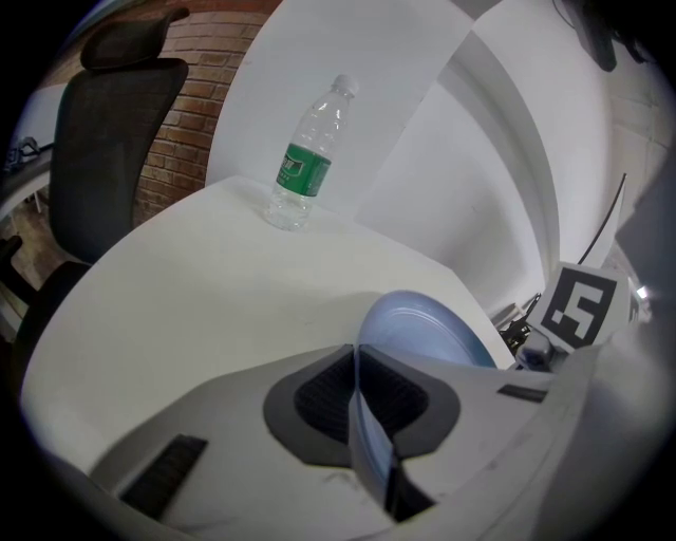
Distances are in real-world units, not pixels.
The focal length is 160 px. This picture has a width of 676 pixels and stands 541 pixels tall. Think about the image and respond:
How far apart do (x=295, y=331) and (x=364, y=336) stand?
65 millimetres

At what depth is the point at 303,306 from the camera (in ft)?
0.522

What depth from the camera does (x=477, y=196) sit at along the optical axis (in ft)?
1.899

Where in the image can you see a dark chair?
[117, 138]

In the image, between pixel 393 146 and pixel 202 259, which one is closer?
pixel 202 259

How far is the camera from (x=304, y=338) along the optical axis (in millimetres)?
134

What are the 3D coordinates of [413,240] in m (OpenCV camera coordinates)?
(0.335, -0.132, 0.707)

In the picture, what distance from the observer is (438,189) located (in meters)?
0.559

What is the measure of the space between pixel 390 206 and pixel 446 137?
35.2cm

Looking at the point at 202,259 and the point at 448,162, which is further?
the point at 448,162

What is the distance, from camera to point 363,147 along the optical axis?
1.017 ft

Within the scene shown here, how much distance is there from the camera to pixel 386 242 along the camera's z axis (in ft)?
1.397

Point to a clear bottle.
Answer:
(307, 160)

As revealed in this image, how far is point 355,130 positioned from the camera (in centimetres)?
28.5

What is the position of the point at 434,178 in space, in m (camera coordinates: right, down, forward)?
(0.364, -0.358, 0.527)

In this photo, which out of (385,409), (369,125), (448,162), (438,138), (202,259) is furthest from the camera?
(448,162)

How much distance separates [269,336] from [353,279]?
0.143m

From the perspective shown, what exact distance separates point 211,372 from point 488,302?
5.643 feet

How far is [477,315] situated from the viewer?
394 millimetres
